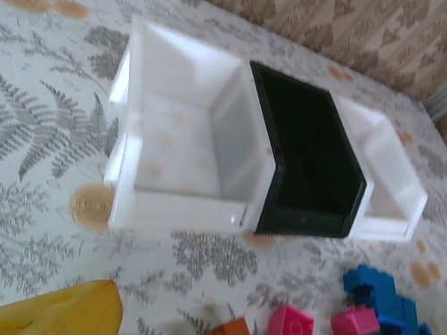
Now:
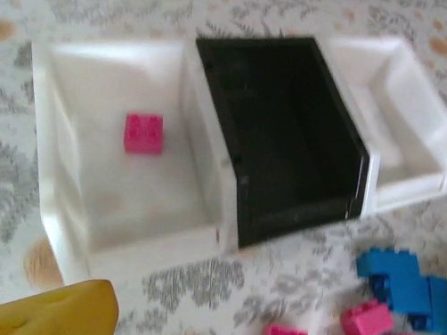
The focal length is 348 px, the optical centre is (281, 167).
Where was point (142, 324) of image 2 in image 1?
[170, 284]
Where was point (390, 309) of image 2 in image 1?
[376, 315]
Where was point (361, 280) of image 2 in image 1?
[347, 293]
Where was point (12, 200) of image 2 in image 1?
[67, 143]
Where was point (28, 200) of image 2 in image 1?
[81, 148]
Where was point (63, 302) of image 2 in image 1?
on the gripper
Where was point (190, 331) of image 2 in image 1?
[210, 301]
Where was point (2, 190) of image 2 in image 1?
[59, 133]
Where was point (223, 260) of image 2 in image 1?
[241, 247]
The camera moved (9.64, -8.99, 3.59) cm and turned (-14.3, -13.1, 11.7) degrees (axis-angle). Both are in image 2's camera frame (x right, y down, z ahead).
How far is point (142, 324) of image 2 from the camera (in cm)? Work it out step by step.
Same point in image 1: (170, 284)
Lens distortion: small
Without the rotation = (170, 284) rotated by (14.3, 13.1, -11.7) degrees = (271, 201)
Parallax in x = 271 - 142 = 129 px
Pixels from centre = 271 - 281 = -10 px
Depth = (focal length · move right - pixels from centre · move ahead) / parallax = (348 · 9.64 - (-10) · 3.59) / 129 = (3354.72 - (-35.9)) / 129 = 3390.62 / 129 = 26.3 cm
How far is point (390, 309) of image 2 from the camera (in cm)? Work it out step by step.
Same point in image 1: (376, 315)
Lens distortion: small
Without the rotation = (376, 315) rotated by (14.3, 13.1, -11.7) degrees = (480, 200)
Parallax in y = 200 - 309 = -109 px
Pixels from centre = 200 - 167 = 33 px
Depth = (focal length · move down - pixels from centre · move ahead) / parallax = (348 · (-8.99) - 33 · 3.59) / (-109) = (-3128.52 - 118.47) / (-109) = -3246.99 / (-109) = 29.8 cm
